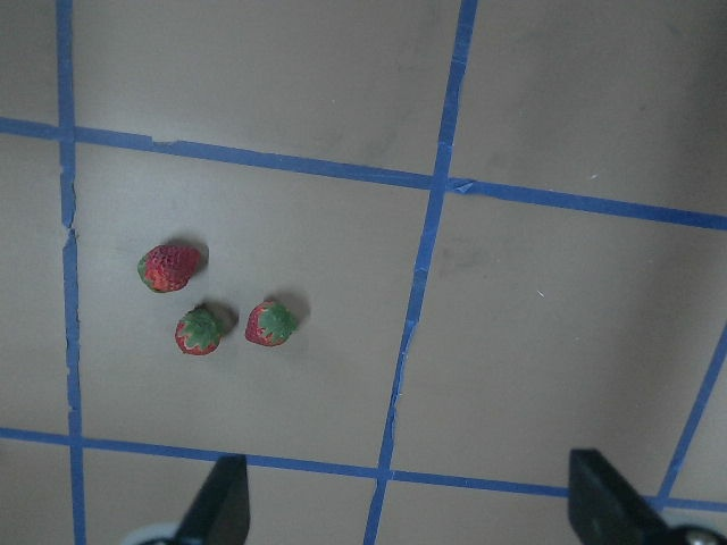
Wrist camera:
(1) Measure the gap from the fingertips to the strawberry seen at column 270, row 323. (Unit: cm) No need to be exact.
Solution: 21
